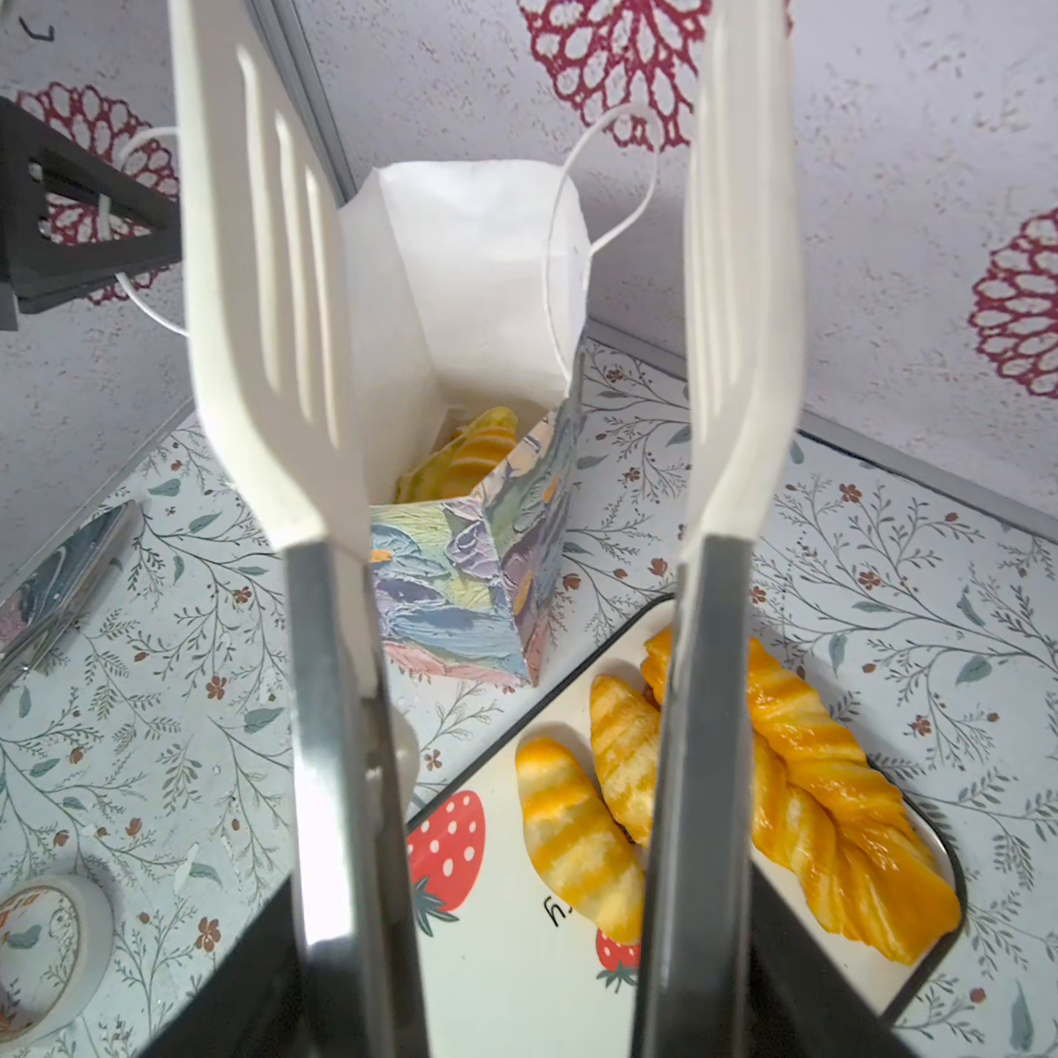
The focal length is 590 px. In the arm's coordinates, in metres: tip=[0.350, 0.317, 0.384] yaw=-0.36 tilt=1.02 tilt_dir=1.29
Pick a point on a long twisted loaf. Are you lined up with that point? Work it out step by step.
Long twisted loaf: pixel (830, 804)
Where the gripper would land if lowered straight down: (588, 894)
Error right in the image ≈ 0.158 m
Error up in the image ≈ 0.049 m
Image right, in the arm's axes = (cos(yaw), sin(yaw)) = (cos(-0.36), sin(-0.36)) = (0.936, -0.352)
Image up, in the arm's axes = (-sin(yaw), cos(yaw)) = (0.352, 0.936)
Move = error right × image right + error up × image up = 0.158 × (0.936, -0.352) + 0.049 × (0.352, 0.936) = (0.165, -0.010) m
Goal = tip + move = (0.350, 0.317) + (0.165, -0.010) = (0.515, 0.307) m
Length of the move = √(0.165² + (-0.010)²) = 0.165 m
Lined up (within 0.02 m)? 0.165 ≥ 0.02, so no
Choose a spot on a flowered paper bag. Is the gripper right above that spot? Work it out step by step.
Flowered paper bag: pixel (478, 566)
Where the gripper would land if lowered straight down: (588, 894)
Error right in the image ≈ -0.043 m
Error up in the image ≈ 0.127 m
Image right, in the arm's axes = (cos(yaw), sin(yaw)) = (cos(-0.36), sin(-0.36)) = (0.936, -0.352)
Image up, in the arm's axes = (-sin(yaw), cos(yaw)) = (0.352, 0.936)
Move = error right × image right + error up × image up = -0.043 × (0.936, -0.352) + 0.127 × (0.352, 0.936) = (0.004, 0.134) m
Goal = tip + move = (0.350, 0.317) + (0.004, 0.134) = (0.354, 0.451) m
Length of the move = √(0.004² + 0.134²) = 0.134 m
Lined up (within 0.02 m)? 0.134 ≥ 0.02, so no
